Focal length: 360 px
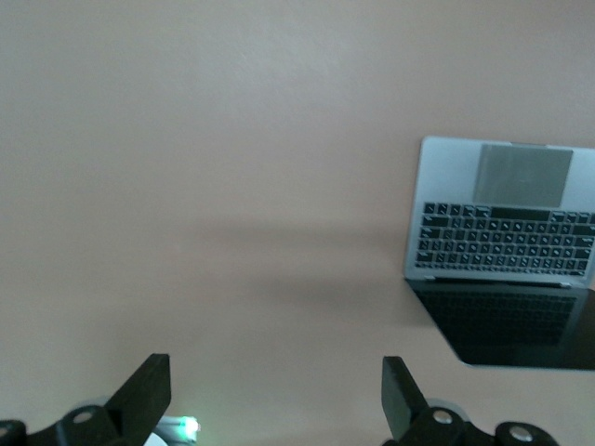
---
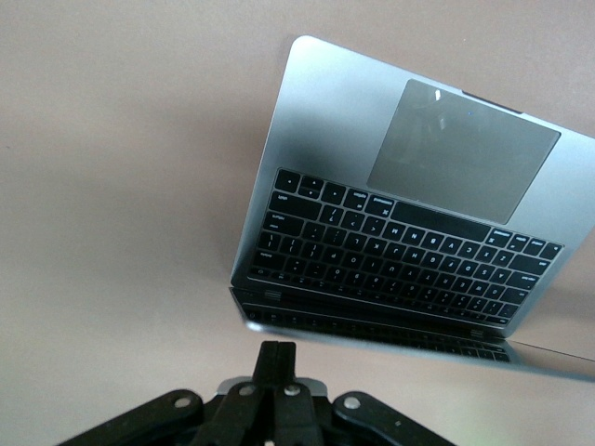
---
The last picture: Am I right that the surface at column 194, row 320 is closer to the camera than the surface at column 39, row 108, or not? no
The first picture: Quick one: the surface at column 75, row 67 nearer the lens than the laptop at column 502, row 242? yes
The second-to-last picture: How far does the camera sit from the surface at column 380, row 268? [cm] About 54.3 cm from the camera.
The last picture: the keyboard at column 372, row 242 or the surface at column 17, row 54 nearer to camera The surface at column 17, row 54 is closer.
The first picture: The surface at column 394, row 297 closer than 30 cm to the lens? no
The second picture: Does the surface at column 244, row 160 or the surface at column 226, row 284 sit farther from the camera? The more distant is the surface at column 226, row 284.
